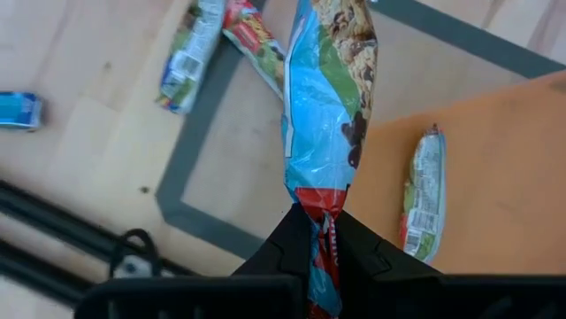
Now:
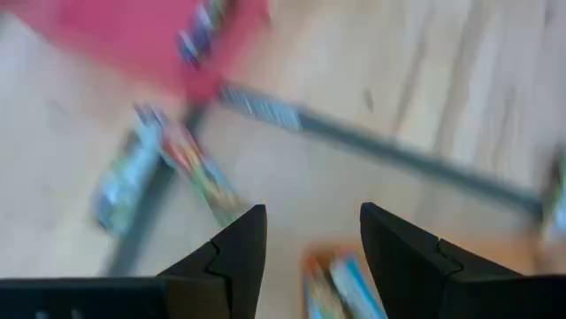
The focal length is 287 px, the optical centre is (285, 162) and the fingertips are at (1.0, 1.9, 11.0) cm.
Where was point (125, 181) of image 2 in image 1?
[188, 56]
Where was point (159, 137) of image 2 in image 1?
[222, 10]
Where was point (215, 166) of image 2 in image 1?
[276, 41]
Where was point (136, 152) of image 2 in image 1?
[198, 26]
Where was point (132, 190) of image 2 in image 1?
[195, 66]
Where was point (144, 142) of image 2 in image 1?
[206, 16]
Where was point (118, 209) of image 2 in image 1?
[184, 86]
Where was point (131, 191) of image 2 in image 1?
[194, 68]
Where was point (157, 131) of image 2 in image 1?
[221, 4]
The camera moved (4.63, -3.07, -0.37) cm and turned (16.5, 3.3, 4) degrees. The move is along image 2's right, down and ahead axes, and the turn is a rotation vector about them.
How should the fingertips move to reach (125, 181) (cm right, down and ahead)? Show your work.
Match in image 1: (188, 56)
Lens distortion: small
With the camera's turn undone = (188, 56) rotated by (-16.5, -3.3, -4) degrees = (171, 149)
Disparity in x = 171 - 125 = 46 px
Pixels from centre = 171 - 285 = -114 px
Depth = (focal length * move right - pixels from centre * move ahead) / disparity = (287 * 4.63 - (-114) * (-0.37)) / 46 = (1328.81 - 42.18) / 46 = 1286.63 / 46 = 28.0 cm
Right of the camera ~ -15.8 cm
Down from the camera ~ 1.8 cm
Offset = (right, down, depth) - fingertips = (-15.8, 1.8, 28.0) - (1.0, 1.9, 11.0) = (-16.8, -0.1, 17.0) cm
Is that point where the fingertips would close? no
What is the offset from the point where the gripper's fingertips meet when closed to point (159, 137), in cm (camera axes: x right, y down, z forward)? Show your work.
Match in image 1: (222, 10)
Lens distortion: small
With the camera's turn undone = (222, 10) rotated by (-16.5, -3.3, -4) degrees = (205, 107)
Disparity in x = 205 - 159 = 46 px
Pixels from centre = 205 - 285 = -80 px
Depth = (focal length * move right - pixels from centre * move ahead) / disparity = (287 * 4.63 - (-80) * (-0.37)) / 46 = (1328.81 - 29.6) / 46 = 1299.21 / 46 = 28.2 cm
Right of the camera = (x - centre x) * depth / focal length = (159 - 285) * 28.2 / 287 = -12.4 cm
Down from the camera = (y - centre y) * depth / focal length = (137 - 162) * 28.2 / 287 = -2.5 cm
Offset = (right, down, depth) - fingertips = (-12.4, -2.5, 28.2) - (1.0, 1.9, 11.0) = (-13.4, -4.4, 17.2) cm
Is that point where the fingertips would close? no
